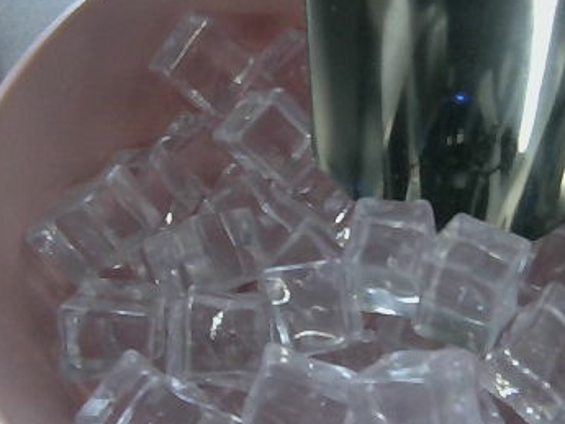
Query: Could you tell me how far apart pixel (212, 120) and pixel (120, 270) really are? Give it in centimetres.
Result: 5.5 cm.
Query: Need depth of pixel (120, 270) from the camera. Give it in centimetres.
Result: 21.1 cm.
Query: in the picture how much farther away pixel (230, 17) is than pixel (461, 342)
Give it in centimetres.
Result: 6.9 cm.
